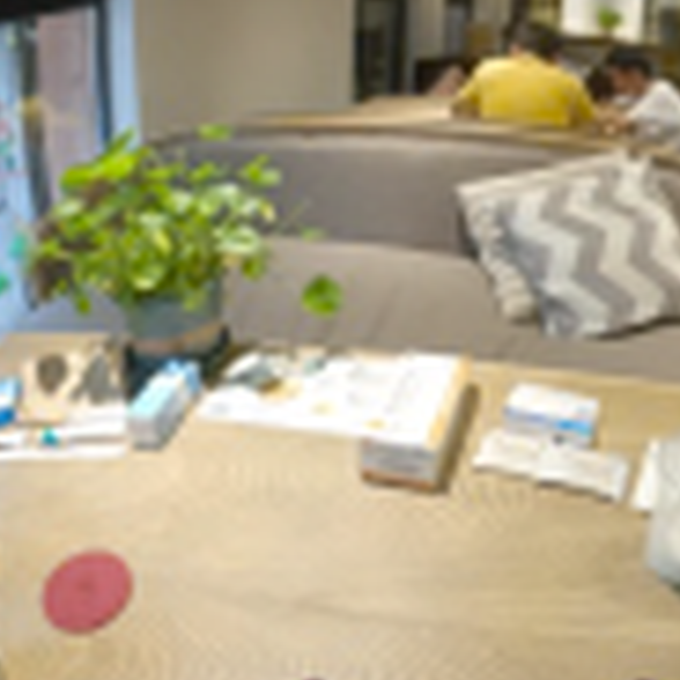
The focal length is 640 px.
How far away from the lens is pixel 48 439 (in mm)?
692

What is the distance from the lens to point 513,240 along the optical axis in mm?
1384

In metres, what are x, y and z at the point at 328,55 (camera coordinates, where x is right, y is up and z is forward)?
(-0.130, 1.543, 3.264)

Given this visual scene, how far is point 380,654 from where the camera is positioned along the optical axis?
1.401 ft

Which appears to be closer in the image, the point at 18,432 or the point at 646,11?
the point at 18,432

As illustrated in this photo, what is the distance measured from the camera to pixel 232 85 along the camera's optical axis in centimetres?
247.6

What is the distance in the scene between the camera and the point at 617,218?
130.3 cm

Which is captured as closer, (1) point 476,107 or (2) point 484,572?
(2) point 484,572

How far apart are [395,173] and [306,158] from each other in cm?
25.4

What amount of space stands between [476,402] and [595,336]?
2.201 feet

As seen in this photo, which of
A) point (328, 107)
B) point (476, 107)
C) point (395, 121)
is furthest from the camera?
point (328, 107)

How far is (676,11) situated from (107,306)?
5.630 m

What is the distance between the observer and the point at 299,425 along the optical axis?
686 mm

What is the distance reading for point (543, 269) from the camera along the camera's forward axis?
130.9 centimetres

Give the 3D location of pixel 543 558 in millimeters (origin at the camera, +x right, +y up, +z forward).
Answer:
(165, -180, 494)

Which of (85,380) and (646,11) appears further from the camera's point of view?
(646,11)

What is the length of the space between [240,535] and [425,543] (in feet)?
0.534

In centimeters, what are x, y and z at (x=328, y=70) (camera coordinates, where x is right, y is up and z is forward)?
(-12.3, 145.8, 328.1)

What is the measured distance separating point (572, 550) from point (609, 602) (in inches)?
2.44

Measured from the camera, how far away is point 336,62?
10.997 ft

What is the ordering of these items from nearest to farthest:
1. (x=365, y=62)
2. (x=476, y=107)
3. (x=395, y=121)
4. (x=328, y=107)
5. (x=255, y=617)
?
1. (x=255, y=617)
2. (x=395, y=121)
3. (x=476, y=107)
4. (x=328, y=107)
5. (x=365, y=62)

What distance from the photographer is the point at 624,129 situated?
2.471 metres

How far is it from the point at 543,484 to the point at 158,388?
0.421 metres
